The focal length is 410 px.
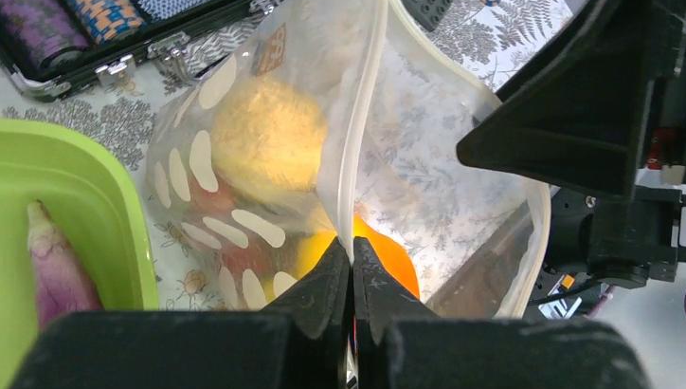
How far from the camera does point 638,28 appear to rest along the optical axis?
0.430ft

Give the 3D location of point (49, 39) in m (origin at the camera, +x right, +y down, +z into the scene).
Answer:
(-0.202, -0.107, 0.284)

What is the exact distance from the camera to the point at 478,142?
0.19m

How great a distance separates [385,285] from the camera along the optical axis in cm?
9.5

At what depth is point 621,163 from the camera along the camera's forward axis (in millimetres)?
157

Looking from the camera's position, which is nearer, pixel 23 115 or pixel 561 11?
pixel 23 115

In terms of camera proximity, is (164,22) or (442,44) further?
(442,44)

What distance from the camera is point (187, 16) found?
32.8 centimetres

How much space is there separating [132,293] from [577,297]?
18.55 inches

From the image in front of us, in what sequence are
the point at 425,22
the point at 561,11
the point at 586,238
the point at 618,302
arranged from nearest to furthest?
the point at 586,238 → the point at 425,22 → the point at 618,302 → the point at 561,11

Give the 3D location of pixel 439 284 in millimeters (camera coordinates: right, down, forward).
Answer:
(99, 92, 415)

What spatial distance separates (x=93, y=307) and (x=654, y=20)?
336 mm

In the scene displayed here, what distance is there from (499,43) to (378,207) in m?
0.27

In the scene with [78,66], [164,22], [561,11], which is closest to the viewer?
[78,66]

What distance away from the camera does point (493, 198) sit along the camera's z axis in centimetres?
45.6

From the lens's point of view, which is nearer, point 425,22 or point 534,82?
point 534,82

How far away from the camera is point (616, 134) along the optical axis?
154mm

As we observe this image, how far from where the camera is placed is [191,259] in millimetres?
337

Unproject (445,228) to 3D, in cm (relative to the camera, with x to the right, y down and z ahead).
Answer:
(10.9, 3.6, 42.7)

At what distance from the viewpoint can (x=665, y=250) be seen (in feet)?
1.05

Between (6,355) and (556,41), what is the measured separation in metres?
0.39

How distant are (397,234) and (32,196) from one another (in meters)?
0.30

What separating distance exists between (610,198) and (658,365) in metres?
0.50
